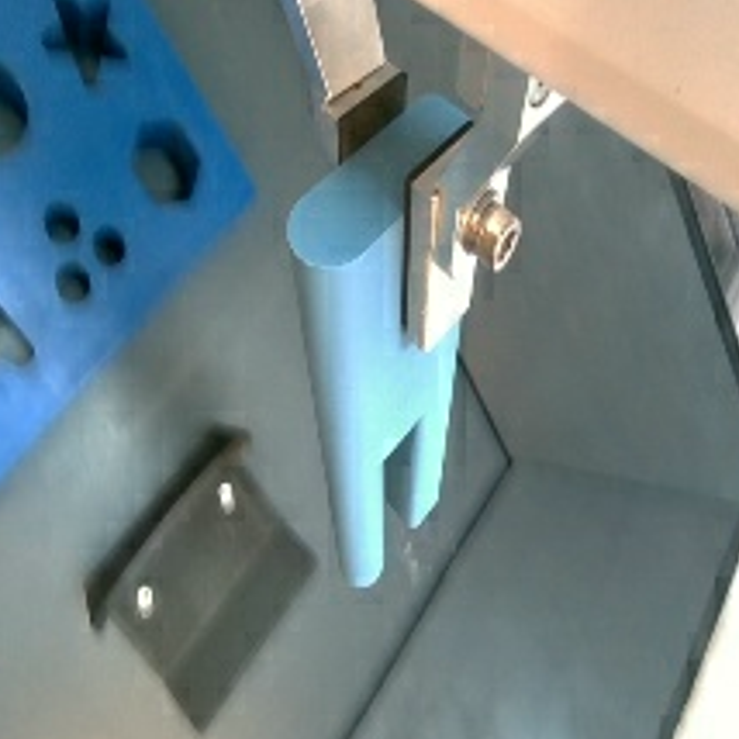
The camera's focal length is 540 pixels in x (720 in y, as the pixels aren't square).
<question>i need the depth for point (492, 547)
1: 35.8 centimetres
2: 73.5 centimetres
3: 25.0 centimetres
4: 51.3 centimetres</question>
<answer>4</answer>
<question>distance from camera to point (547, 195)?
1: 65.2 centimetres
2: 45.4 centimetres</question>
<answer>2</answer>
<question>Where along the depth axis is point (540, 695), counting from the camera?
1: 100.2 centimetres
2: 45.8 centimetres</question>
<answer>2</answer>
